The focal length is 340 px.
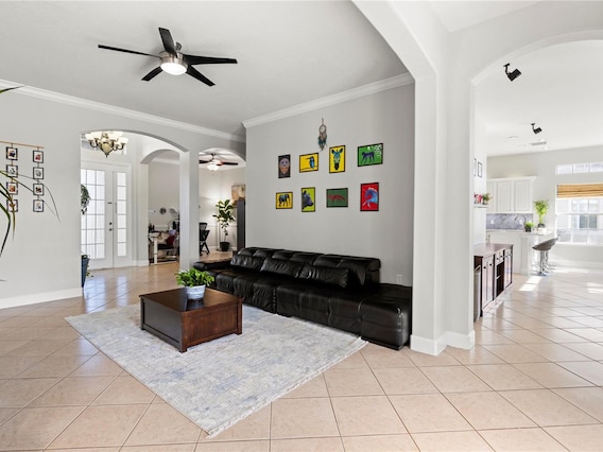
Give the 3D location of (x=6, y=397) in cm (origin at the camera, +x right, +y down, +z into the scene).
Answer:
(-207, 121, 239)

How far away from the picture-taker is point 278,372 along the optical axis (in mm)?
2756

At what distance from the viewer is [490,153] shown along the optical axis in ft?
29.5

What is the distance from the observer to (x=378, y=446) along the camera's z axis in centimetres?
193

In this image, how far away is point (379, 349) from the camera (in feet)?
10.7

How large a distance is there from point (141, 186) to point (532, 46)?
824 cm

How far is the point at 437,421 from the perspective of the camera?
215 centimetres

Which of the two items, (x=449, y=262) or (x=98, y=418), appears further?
(x=449, y=262)

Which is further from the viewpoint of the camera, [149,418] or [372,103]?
[372,103]

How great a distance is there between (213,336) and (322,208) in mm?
2514

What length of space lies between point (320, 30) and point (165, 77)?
86.0 inches

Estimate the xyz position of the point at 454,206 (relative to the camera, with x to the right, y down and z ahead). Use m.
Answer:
(1.47, -0.19, 3.25)

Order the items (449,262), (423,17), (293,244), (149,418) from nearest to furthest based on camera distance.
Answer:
1. (149,418)
2. (423,17)
3. (449,262)
4. (293,244)

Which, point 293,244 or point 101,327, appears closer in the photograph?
point 101,327

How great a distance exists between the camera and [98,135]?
21.4 ft

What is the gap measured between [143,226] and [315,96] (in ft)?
19.5

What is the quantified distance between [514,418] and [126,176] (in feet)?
28.8

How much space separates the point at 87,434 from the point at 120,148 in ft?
19.4

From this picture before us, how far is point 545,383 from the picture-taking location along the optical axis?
2620 millimetres

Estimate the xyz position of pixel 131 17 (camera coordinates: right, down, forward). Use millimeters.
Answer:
(-1515, -1856, 3020)

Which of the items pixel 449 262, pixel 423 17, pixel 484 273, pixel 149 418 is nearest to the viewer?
pixel 149 418

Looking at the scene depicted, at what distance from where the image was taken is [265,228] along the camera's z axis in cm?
598

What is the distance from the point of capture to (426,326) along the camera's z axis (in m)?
3.19
